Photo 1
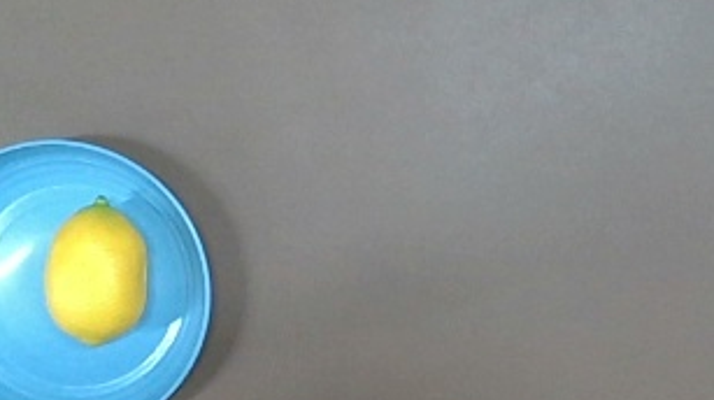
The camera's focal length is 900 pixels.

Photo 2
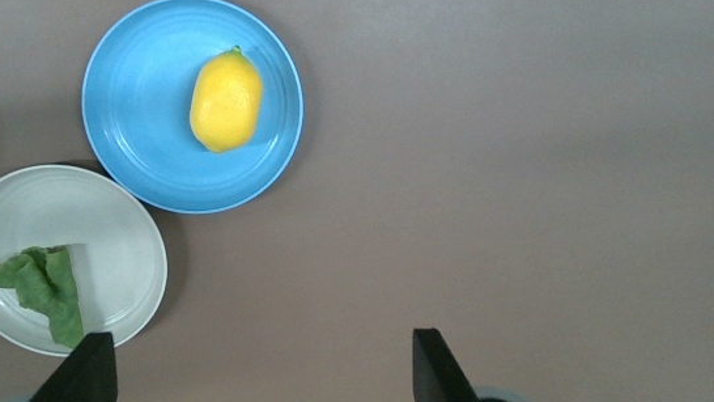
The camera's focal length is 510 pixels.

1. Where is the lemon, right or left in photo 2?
left
